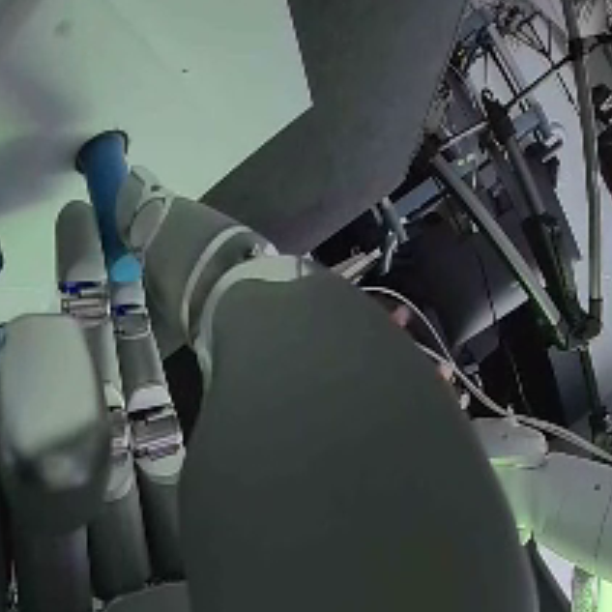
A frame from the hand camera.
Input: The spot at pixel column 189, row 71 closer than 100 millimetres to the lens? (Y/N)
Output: N.
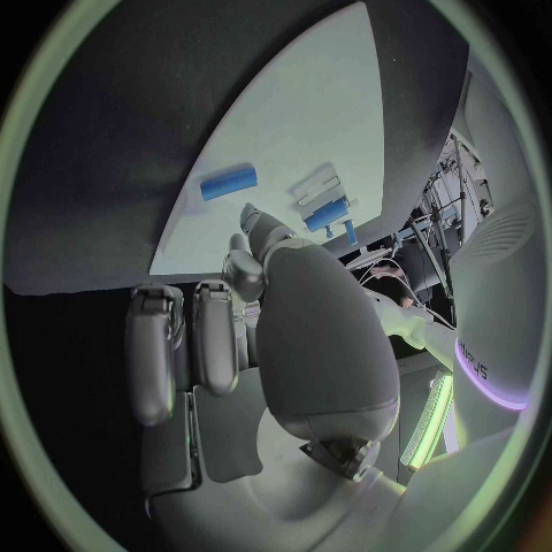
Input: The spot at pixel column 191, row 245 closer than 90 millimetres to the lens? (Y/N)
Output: N.
